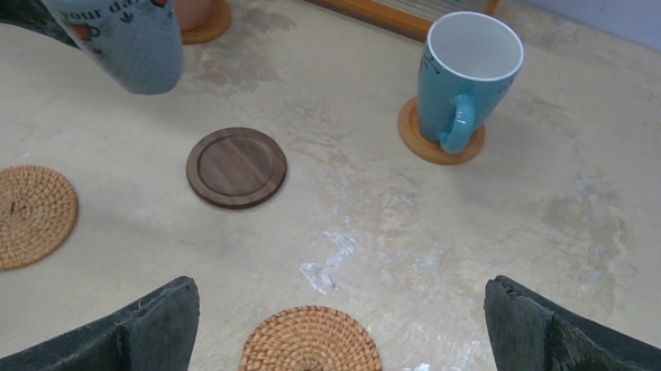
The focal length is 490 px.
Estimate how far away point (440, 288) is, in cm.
41.3
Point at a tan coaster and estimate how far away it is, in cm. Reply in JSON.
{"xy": [309, 370], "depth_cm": 36.5}
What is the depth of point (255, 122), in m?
0.48
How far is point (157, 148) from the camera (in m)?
0.45
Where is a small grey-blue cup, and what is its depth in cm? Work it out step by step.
Pixel: (485, 39)
Opposite edges: (426, 138), (492, 17)
Apparent size = √((492 - 426)² + (138 - 17)²) = 138 px
Actual size ≈ 11.8 cm
Distance = focal length · actual size / apparent size = 490 · 11.8 / 138 = 41.9 cm
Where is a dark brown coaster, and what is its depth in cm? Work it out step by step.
Pixel: (237, 166)
Opposite edges: (186, 168), (286, 168)
Apparent size = 286 - 186 = 100 px
Actual size ≈ 8.9 cm
Distance = focal length · actual size / apparent size = 490 · 8.9 / 100 = 43.6 cm
